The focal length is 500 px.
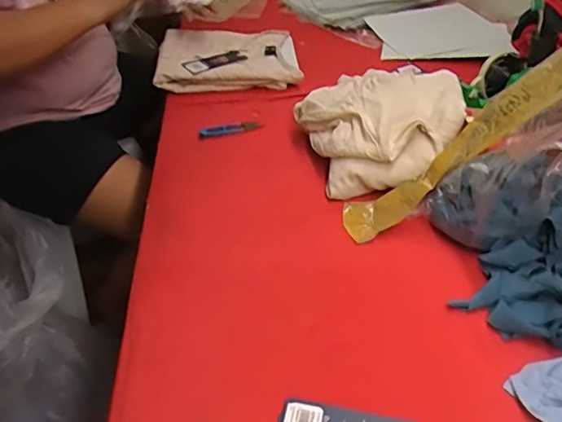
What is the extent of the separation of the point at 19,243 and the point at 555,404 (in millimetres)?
875

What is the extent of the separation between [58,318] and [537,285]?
93.0 centimetres

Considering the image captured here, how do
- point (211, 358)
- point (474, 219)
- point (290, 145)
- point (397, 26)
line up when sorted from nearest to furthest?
point (211, 358) → point (474, 219) → point (290, 145) → point (397, 26)

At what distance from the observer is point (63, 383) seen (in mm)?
936

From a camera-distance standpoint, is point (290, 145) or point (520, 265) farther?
point (290, 145)

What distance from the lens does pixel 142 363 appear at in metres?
0.493

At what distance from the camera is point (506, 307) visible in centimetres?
50.9

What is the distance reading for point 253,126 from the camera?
810 millimetres

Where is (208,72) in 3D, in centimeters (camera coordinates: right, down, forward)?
(-13.1, -24.9, 89.0)

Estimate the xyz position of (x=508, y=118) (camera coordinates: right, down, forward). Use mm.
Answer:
(239, -97, 520)

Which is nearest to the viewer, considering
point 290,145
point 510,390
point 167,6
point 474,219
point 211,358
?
point 510,390

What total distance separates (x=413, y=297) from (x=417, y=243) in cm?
7.6

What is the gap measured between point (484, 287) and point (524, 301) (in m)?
0.040

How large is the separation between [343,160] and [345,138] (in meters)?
0.032

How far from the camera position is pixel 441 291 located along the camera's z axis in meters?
0.542

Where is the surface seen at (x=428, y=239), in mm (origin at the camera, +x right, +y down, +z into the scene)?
(176, 33, 590)

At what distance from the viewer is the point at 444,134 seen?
0.643m

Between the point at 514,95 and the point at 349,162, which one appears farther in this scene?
the point at 349,162

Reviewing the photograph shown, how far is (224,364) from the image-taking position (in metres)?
0.510

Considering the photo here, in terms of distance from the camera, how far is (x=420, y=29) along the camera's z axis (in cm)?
109.1

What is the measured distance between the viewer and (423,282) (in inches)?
21.75

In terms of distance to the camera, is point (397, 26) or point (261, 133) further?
point (397, 26)

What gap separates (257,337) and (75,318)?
762 millimetres
